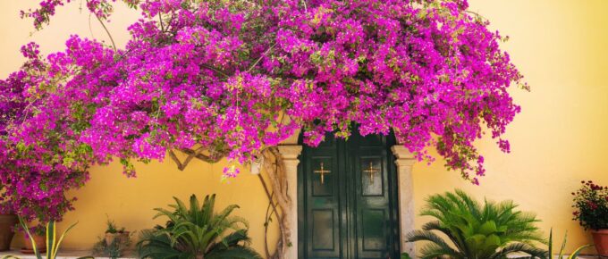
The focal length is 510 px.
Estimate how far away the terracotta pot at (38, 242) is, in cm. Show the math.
Edge pixels: (20, 250), (46, 250)
Actual size ≈ 35.6 cm
Size in pixels = 46 - 20 = 26 px
Distance = focal length · actual size / size in pixels = 510 · 35.6 / 26 = 698.3 cm
